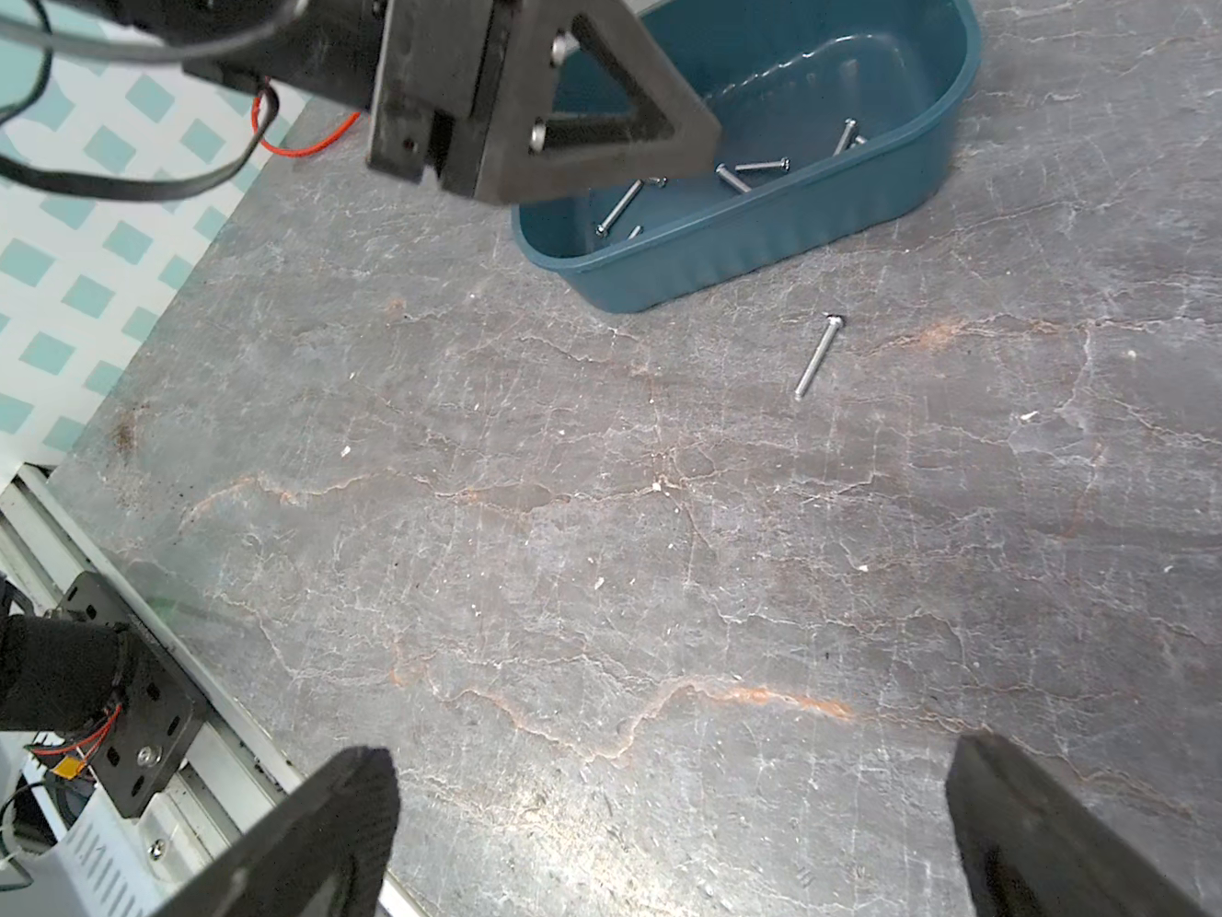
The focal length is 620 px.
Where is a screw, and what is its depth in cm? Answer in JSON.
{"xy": [835, 322], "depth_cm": 31.7}
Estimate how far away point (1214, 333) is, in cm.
25.5
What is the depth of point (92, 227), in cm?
57.6
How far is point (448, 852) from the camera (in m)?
0.293
